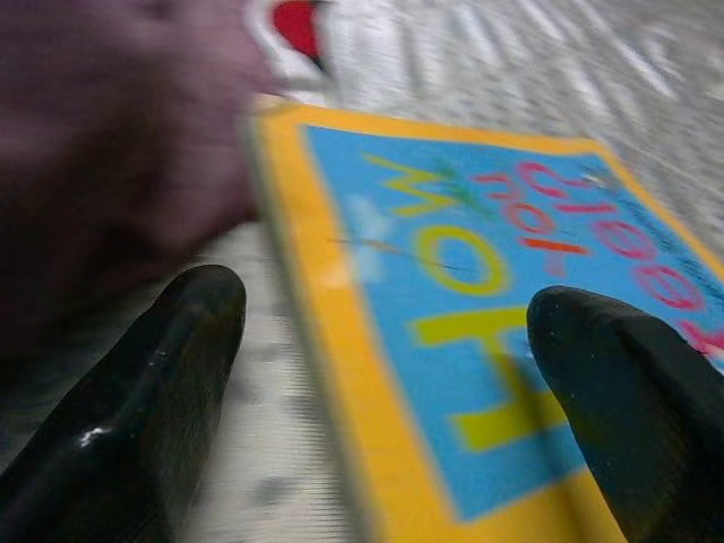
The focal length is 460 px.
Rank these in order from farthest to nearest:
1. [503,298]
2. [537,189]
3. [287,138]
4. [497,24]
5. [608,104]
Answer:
[497,24], [608,104], [537,189], [287,138], [503,298]

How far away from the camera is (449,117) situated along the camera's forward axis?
0.693 ft

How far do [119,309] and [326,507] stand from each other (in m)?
0.060

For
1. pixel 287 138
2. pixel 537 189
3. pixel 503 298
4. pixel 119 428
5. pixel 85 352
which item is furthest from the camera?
pixel 537 189

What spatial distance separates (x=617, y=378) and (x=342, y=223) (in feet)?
0.263

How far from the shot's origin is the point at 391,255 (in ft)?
0.413

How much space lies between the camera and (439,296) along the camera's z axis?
0.395ft

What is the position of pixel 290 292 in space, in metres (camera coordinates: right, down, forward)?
(-0.018, 0.005, 0.113)

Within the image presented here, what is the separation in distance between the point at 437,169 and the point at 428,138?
2.2 centimetres

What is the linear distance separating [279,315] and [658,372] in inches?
3.02

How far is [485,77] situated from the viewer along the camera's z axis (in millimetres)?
254

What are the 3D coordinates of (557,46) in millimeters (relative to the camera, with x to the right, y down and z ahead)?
(136, -158, 321)

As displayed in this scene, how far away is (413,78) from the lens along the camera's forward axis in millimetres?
230

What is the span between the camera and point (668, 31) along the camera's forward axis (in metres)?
0.428

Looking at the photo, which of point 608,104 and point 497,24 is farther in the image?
point 497,24

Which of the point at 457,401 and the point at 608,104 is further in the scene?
the point at 608,104

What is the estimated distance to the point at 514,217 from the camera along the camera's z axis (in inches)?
6.17

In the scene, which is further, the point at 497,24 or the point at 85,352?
the point at 497,24

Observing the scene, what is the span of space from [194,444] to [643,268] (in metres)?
0.151

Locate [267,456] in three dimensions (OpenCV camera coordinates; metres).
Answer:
(-0.019, 0.036, 0.089)

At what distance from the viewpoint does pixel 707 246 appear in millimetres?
185

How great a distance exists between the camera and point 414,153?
16.9 cm

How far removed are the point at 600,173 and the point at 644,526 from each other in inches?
6.78
